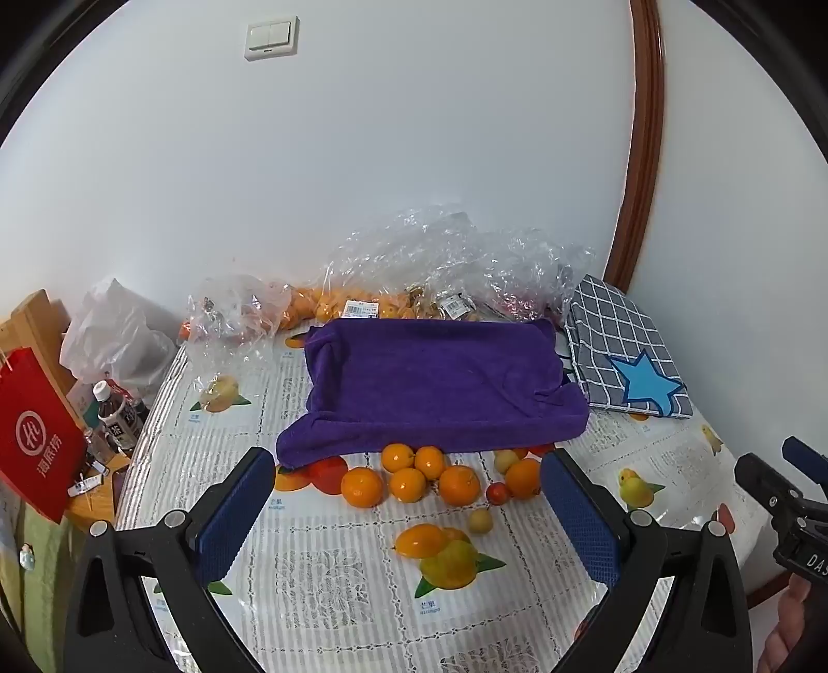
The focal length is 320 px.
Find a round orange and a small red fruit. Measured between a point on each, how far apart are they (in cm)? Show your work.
Round orange: at (407, 484), depth ≈ 28.1 cm
Small red fruit: at (498, 494), depth ≈ 28.6 cm
Difference across the image ≈ 9.2 cm
Depth difference = 28.6 - 28.1 = 0.5 cm
Distance = sqrt(difference across the image^2 + depth difference^2) = sqrt(9.2^2 + 0.5^2) = 9.2 cm
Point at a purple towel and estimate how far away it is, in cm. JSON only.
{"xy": [453, 386], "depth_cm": 42.4}
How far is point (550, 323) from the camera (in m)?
0.496
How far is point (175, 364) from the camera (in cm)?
41.4
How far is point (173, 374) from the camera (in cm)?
39.8
